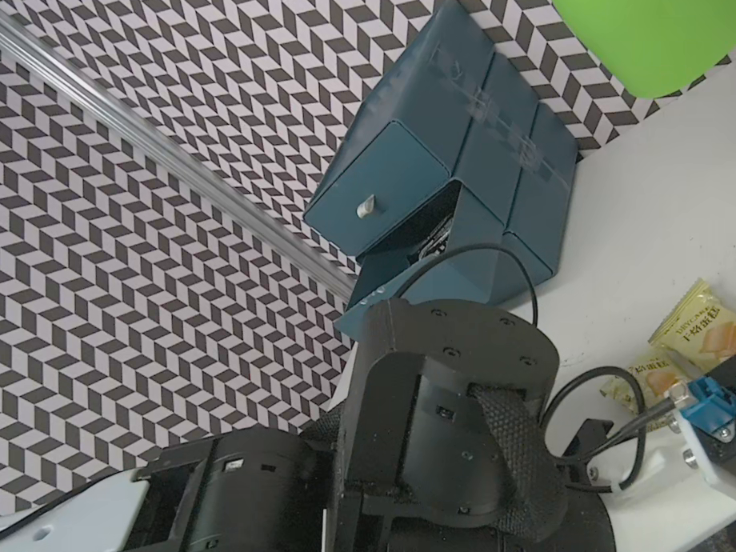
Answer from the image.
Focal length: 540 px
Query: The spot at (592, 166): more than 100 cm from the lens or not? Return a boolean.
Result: False
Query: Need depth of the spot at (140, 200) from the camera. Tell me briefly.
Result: 91.5 cm from the camera.
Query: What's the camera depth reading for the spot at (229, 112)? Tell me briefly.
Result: It's 83.2 cm away.
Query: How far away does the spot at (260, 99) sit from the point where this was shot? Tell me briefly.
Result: 79.3 cm, roughly.
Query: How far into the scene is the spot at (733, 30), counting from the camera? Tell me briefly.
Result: Around 24.6 cm.
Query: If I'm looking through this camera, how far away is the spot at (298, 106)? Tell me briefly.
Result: Roughly 77.8 cm from the viewpoint.
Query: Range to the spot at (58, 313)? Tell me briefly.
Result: I'd estimate 79.7 cm.
